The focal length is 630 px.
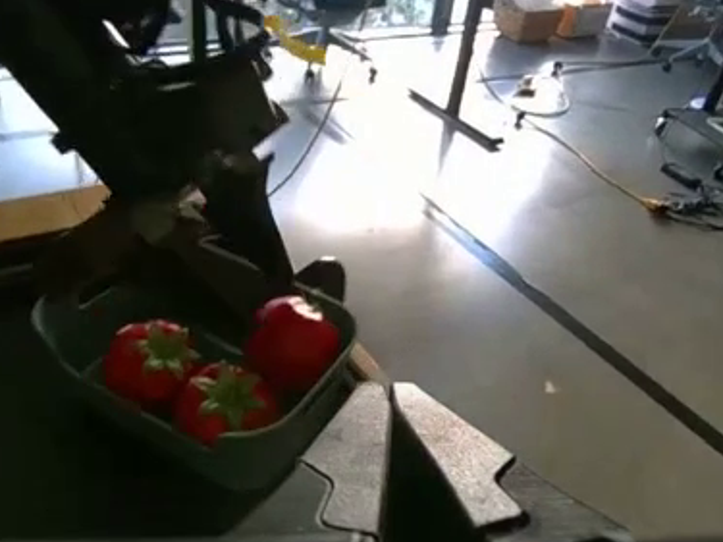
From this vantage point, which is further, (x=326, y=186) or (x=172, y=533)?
(x=326, y=186)

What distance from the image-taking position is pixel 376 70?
362.8 cm

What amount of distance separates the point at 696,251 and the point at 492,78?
186.7cm

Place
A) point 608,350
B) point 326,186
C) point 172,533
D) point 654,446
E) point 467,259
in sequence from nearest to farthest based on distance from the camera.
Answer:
point 172,533, point 654,446, point 608,350, point 467,259, point 326,186

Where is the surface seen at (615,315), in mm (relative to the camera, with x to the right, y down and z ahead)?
(847, 150, 2120)

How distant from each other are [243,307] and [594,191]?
268.6 cm

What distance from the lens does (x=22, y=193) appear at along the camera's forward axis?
2204 mm

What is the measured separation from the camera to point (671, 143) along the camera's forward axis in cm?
341.6

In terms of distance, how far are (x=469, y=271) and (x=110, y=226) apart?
6.441 feet

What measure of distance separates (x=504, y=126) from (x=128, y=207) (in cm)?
323.2

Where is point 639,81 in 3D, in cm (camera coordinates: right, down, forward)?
(181.0, -123.1, 422.7)

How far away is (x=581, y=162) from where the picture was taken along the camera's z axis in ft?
10.207

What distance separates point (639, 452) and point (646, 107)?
2830 mm

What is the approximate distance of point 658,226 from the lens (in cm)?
266.8

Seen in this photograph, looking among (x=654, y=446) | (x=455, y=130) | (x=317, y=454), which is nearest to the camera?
(x=317, y=454)

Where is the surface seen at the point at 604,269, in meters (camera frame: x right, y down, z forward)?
(0.893, -0.004, 2.352)

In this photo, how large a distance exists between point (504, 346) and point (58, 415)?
1.617 m

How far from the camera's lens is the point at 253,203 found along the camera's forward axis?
396 millimetres

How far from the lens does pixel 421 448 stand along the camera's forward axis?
7.9cm

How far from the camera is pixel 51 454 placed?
41.8 centimetres

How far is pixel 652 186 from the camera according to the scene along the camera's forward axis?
2972 millimetres

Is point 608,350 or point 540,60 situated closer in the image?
point 608,350

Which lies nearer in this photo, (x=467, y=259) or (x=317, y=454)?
(x=317, y=454)
